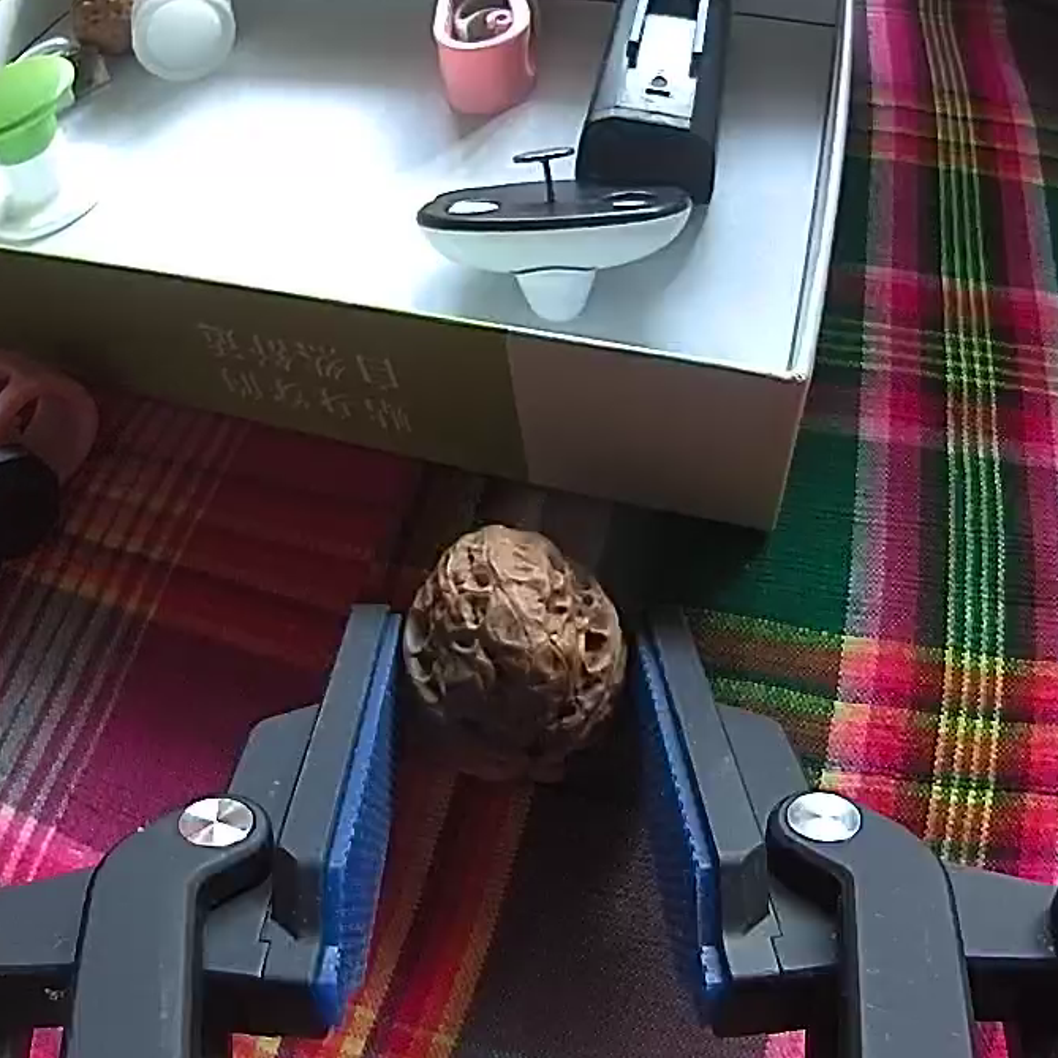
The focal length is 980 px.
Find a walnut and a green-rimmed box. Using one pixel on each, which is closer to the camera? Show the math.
Walnut: pixel (516, 646), depth ≈ 10.1 cm
Green-rimmed box: pixel (419, 353), depth ≈ 12.9 cm
Depths: 10.1 < 12.9
Answer: walnut
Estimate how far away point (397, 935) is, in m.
0.108
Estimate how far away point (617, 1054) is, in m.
0.095
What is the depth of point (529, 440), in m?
0.137
